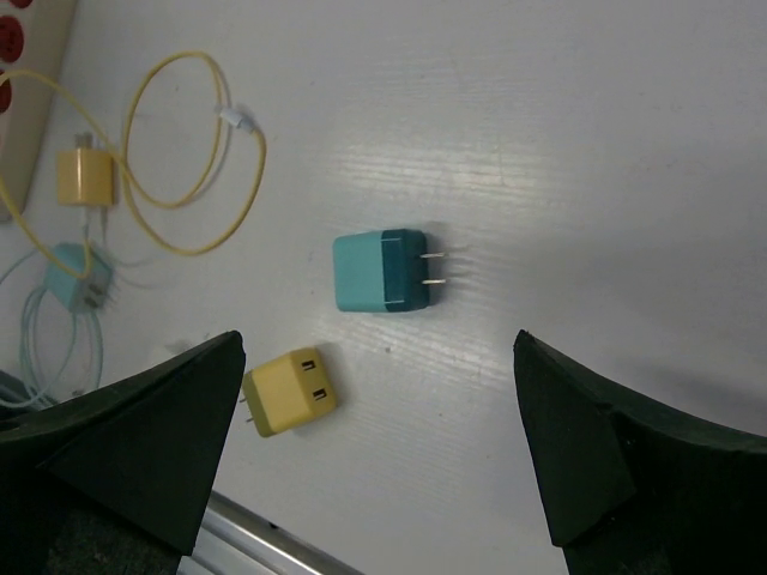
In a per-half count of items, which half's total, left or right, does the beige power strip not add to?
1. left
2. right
2
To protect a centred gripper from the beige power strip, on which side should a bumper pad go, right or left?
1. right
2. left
2
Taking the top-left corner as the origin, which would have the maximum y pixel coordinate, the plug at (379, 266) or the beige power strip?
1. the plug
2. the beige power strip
1
